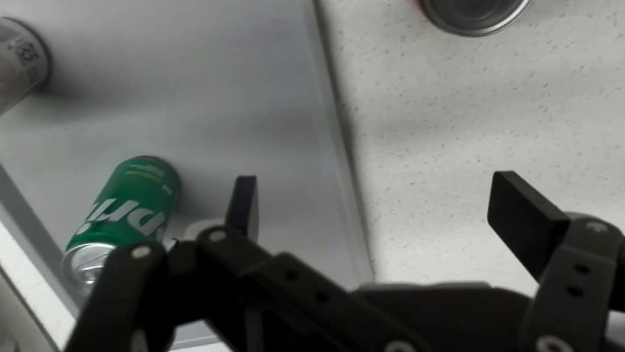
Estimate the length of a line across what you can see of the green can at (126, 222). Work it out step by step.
Real size ≈ 11.5 cm
Opposite edges: (84, 291), (165, 162)
Size in pixels = √((165 − 84)² + (291 − 162)²) = 152 px
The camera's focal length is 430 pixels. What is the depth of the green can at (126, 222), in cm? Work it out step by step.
Distance from the camera = focal length × real size / size in pixels = 430 × 11.5 / 152 = 32.5 cm
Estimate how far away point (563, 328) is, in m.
0.074
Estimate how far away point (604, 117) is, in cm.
34.3
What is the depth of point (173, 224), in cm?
39.6
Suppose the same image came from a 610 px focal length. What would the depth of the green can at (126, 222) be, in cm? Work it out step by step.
Distance from the camera = focal length × real size / size in pixels = 610 × 11.5 / 152 = 46.2 cm
